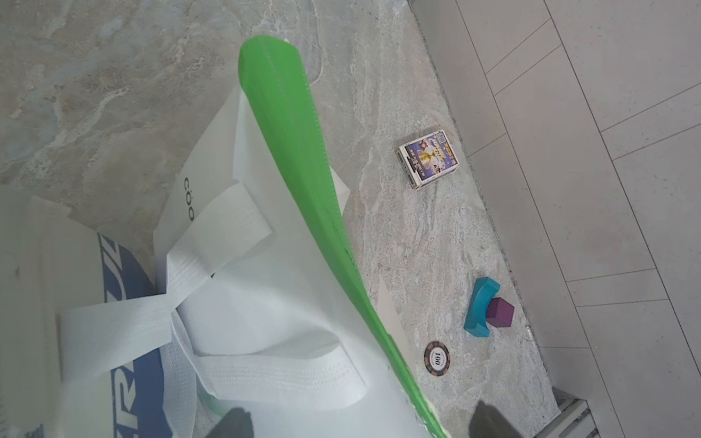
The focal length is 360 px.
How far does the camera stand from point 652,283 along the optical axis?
423 mm

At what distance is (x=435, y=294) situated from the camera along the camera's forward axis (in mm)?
482

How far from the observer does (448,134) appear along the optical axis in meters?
0.566

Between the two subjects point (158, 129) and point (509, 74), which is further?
point (509, 74)

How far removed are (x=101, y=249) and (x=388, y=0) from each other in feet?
1.828

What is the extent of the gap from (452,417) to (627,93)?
0.423 m

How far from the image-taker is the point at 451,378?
18.18 inches

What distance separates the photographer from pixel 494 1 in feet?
1.693

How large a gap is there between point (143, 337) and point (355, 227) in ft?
0.972

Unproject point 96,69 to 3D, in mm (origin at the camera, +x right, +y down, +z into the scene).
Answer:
(-263, -146, 380)

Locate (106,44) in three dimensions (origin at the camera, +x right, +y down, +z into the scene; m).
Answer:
(-0.260, -0.175, 0.390)

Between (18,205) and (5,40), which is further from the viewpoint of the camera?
(5,40)

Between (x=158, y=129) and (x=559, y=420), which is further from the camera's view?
(x=559, y=420)

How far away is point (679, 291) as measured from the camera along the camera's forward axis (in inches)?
15.79

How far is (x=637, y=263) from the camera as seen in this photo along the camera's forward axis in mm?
432

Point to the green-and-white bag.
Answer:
(277, 311)

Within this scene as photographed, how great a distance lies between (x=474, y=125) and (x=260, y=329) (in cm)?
53.0

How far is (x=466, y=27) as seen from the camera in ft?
1.857
